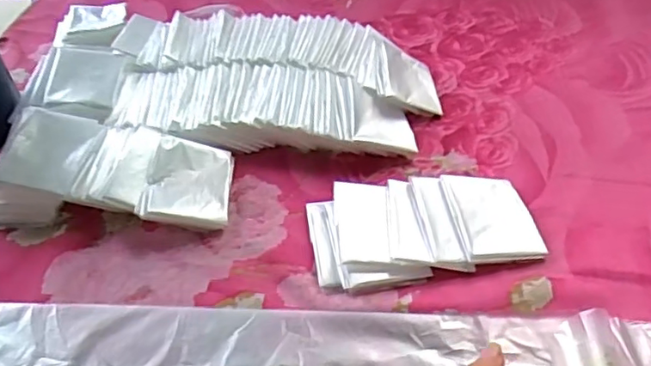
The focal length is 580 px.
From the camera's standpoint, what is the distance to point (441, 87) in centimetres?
59.2

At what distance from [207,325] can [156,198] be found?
0.112 meters

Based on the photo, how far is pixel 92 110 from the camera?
0.533 m

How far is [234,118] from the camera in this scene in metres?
0.519

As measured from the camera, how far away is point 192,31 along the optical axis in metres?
0.599

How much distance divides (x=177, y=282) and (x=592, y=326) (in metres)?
0.286

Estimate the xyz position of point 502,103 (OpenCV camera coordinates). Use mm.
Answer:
(175, -79, 569)

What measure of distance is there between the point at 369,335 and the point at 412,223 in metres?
0.098

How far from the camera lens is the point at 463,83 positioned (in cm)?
59.7

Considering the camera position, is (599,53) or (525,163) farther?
(599,53)

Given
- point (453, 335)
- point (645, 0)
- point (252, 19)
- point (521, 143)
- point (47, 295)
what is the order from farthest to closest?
point (645, 0)
point (252, 19)
point (521, 143)
point (47, 295)
point (453, 335)

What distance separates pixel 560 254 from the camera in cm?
43.3

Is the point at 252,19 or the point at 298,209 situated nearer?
the point at 298,209

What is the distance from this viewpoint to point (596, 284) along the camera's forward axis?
1.345 feet

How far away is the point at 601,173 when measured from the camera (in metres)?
0.494

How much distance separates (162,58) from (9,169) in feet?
0.592

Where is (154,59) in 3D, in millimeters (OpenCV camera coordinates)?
(-170, -123, 577)

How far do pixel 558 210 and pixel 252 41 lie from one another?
33.1cm

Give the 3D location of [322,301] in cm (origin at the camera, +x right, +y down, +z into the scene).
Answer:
(-0.2, 8.5, 41.5)

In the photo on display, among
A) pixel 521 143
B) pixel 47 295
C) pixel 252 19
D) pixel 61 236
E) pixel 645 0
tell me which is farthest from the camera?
pixel 645 0

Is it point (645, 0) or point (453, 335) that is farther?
point (645, 0)

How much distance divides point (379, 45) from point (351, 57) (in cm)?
3.4

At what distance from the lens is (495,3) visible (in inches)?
27.67
